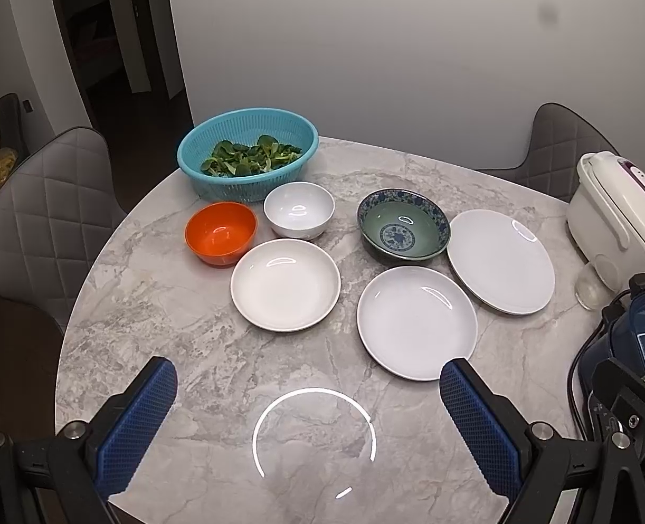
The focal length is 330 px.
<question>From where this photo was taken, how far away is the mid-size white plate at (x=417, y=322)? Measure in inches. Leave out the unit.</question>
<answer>18.7</answer>
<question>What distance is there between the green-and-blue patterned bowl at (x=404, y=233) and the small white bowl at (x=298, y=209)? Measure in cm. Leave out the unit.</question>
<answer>19.5</answer>
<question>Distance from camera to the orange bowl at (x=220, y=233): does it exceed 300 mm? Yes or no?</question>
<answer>yes</answer>
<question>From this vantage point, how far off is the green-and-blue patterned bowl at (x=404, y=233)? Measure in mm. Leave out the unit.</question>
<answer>562</answer>
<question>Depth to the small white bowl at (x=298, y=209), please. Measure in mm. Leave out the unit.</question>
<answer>594</answer>
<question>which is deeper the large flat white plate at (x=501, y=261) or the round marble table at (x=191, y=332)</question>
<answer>large flat white plate</answer>
